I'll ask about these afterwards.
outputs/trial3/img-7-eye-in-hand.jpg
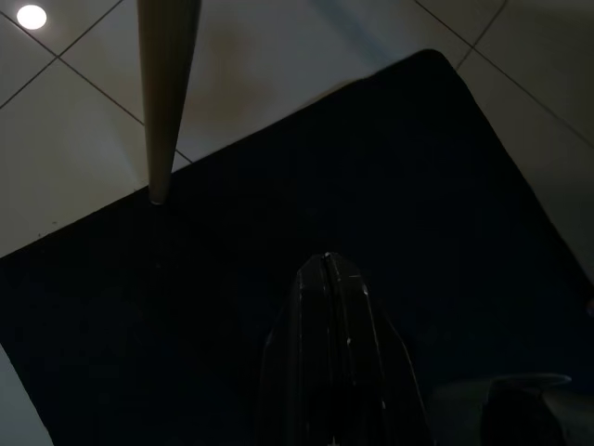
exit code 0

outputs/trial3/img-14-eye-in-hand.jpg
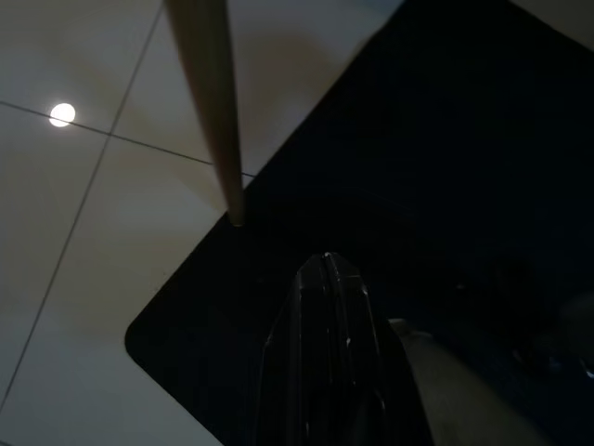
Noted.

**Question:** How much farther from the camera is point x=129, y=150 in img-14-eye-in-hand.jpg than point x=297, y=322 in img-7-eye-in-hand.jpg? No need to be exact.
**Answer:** 607mm

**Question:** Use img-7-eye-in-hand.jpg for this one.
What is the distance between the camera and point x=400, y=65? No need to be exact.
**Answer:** 760mm

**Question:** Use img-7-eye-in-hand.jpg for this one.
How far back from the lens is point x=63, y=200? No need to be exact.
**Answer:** 582mm

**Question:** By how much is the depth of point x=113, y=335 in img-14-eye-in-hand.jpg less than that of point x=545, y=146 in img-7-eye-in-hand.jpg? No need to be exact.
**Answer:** 193mm

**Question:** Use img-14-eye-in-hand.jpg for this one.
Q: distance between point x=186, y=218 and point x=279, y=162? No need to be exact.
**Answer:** 191mm

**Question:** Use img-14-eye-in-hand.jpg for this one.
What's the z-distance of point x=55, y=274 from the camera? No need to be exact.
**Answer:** 655mm

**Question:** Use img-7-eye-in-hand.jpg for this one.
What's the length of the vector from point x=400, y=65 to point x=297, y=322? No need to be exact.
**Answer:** 791mm

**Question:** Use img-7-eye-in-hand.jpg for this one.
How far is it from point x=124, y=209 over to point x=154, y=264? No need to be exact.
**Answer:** 103mm

